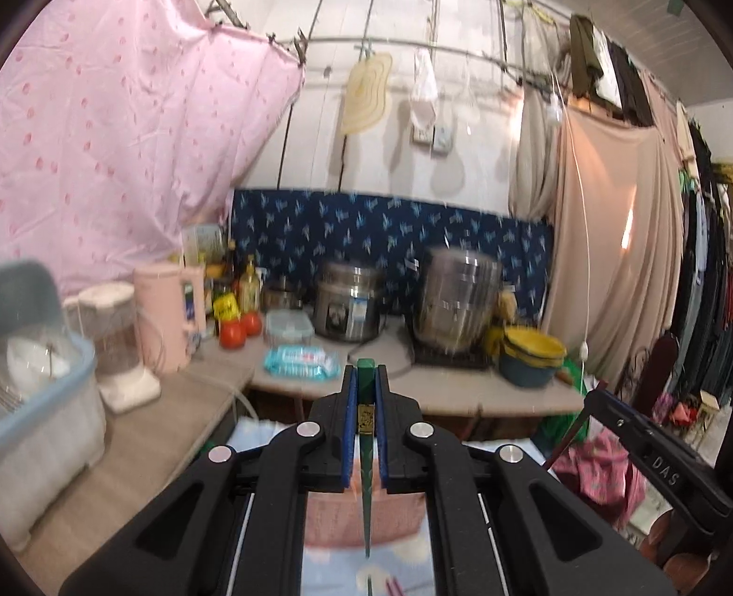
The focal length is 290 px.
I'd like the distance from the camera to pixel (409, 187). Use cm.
Roughly 122.0 centimeters.
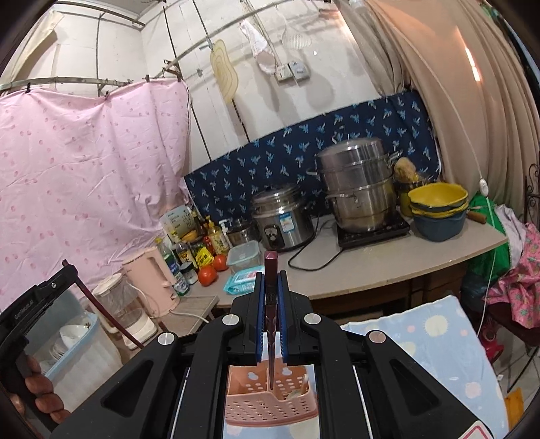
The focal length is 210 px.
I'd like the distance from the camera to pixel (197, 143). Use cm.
Roughly 123.1 centimeters.
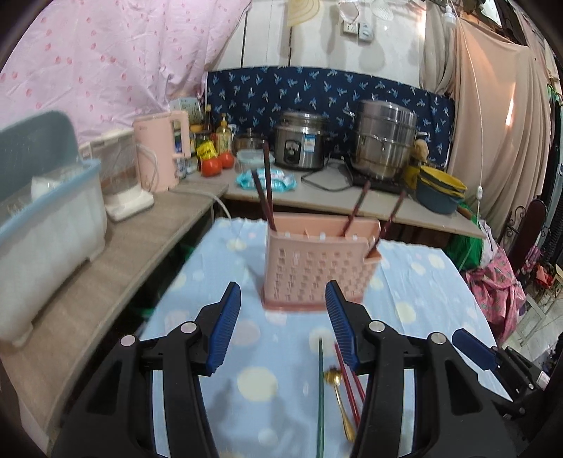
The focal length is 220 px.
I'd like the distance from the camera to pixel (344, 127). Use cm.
Roughly 106.2 centimeters.
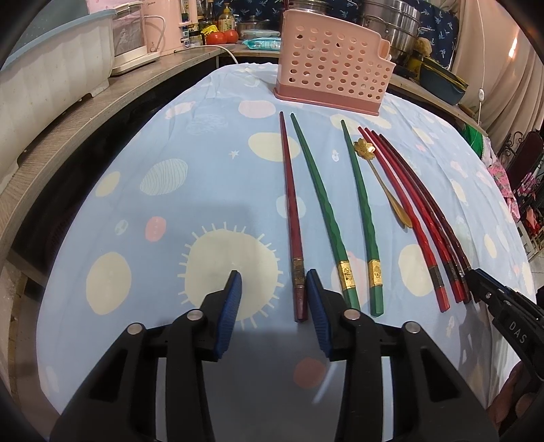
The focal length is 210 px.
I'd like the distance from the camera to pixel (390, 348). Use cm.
Roughly 6.2 centimeters.
